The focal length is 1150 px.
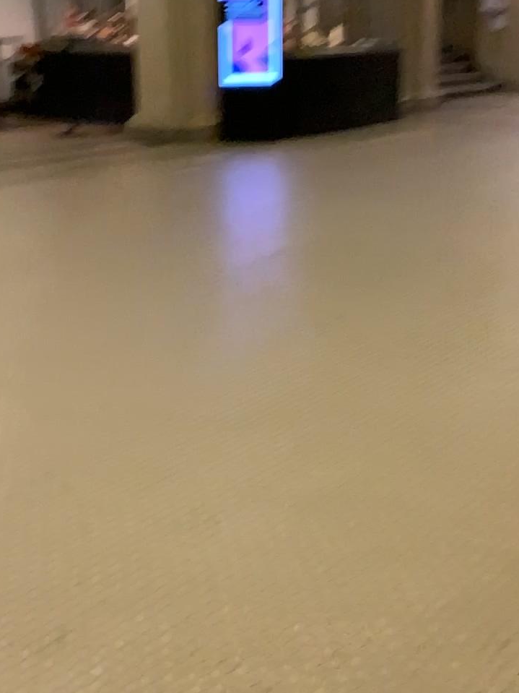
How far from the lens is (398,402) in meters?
4.34

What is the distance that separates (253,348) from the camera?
4.98 meters

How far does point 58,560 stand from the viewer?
10.4 feet

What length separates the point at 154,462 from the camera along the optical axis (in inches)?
150

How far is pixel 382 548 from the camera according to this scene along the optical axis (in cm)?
323

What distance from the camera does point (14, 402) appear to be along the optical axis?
4.38m

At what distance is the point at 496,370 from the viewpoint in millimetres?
4650

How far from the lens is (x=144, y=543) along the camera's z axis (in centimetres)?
327
